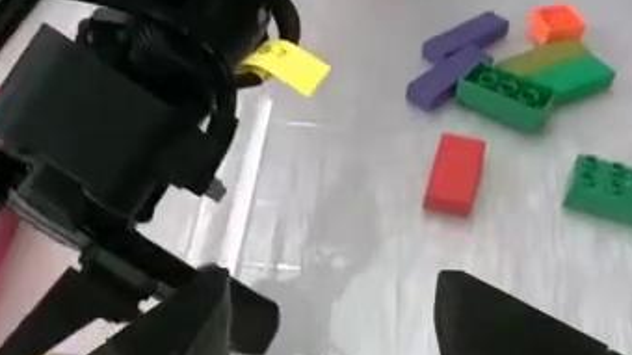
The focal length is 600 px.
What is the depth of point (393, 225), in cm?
39.2
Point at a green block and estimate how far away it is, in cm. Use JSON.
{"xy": [618, 192], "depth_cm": 36.7}
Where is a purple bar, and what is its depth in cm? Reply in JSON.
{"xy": [486, 26], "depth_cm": 50.0}
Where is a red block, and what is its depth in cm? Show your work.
Position in the image: (456, 170)
Edge pixels: (431, 169), (478, 181)
Size in the image = sqrt((478 - 431)^2 + (181 - 169)^2) = 49 px
Physical size: about 3.1 cm
Depth = focal length * physical size / size in the image = 600 * 3.1 / 49 = 38.0 cm
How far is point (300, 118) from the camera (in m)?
0.467
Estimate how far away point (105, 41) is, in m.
0.210
